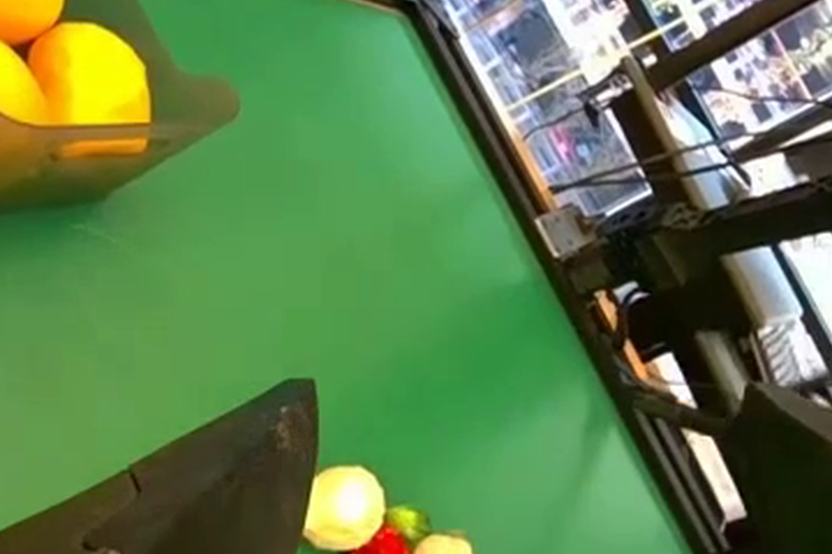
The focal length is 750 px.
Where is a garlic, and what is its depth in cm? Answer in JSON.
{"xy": [345, 506], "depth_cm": 35.7}
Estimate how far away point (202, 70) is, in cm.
46.8
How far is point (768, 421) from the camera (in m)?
0.095
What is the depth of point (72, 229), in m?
0.336
